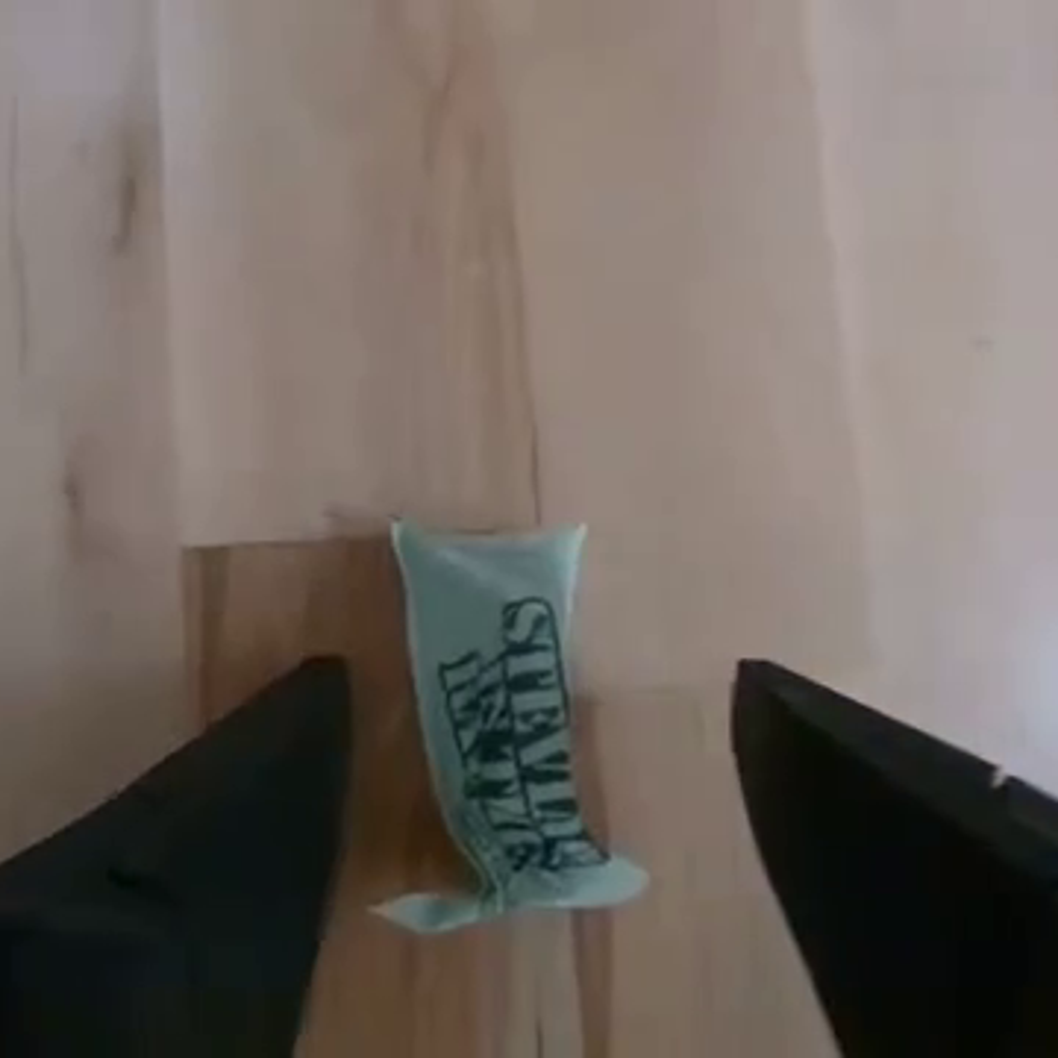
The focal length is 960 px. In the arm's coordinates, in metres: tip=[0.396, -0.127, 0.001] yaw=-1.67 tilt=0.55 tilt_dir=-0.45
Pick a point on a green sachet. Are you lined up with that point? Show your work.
Green sachet: pixel (501, 727)
Where the gripper would land: (552, 694)
Offset right in the image: about -0.007 m
Offset up in the image: about -0.004 m
Image right, in the arm's axes = (cos(yaw), sin(yaw)) = (cos(-1.67), sin(-1.67)) = (-0.099, -0.995)
Image up, in the arm's axes = (-sin(yaw), cos(yaw)) = (0.995, -0.099)
Move = offset right * image right + offset up * image up = -0.007 * (-0.099, -0.995) + (-0.004) * (0.995, -0.099) = (-0.003, 0.007) m
New position = tip + move = (0.396, -0.127) + (-0.003, 0.007) = (0.393, -0.120) m
Distance to move = sqrt((-0.003)^2 + 0.007^2) = 0.008 m
Lined up (within 0.02 m)? 0.008 < 0.02, so yes
